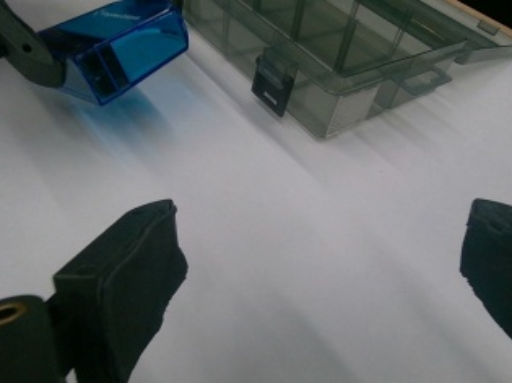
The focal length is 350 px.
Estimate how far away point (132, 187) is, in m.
0.158
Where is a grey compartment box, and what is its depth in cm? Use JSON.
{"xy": [340, 59], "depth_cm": 24.2}
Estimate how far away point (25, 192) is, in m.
0.146
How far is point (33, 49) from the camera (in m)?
0.138
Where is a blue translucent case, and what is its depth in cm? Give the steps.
Location: (116, 44)
Endpoints: (67, 69), (182, 24)
Apparent size = sqrt((182 - 67)^2 + (69 - 24)^2) = 123 px
Physical size: about 5.5 cm
Depth = focal length * physical size / apparent size = 350 * 5.5 / 123 = 15.7 cm
